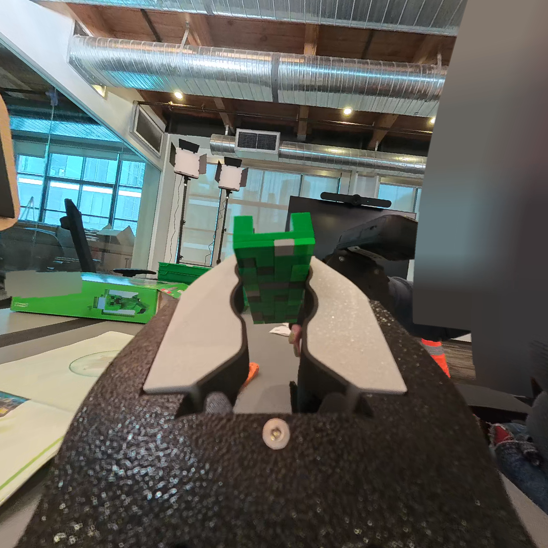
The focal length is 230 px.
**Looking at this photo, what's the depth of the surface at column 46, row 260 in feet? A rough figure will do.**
~10 ft

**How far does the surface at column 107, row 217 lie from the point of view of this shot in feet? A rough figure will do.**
~15 ft

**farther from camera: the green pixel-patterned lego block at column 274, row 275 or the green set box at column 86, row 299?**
the green set box

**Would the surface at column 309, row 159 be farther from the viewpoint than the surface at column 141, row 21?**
yes

